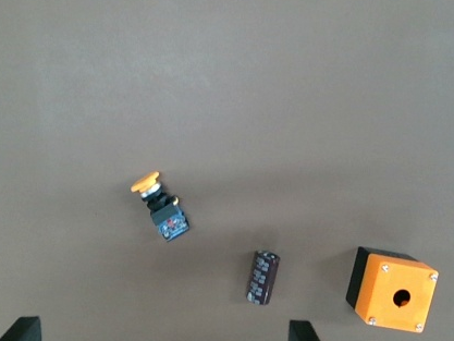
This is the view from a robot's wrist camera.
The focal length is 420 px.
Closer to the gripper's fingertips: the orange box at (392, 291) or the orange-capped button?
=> orange-capped button
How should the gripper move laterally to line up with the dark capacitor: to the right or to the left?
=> right
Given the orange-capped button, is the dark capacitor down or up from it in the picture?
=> down
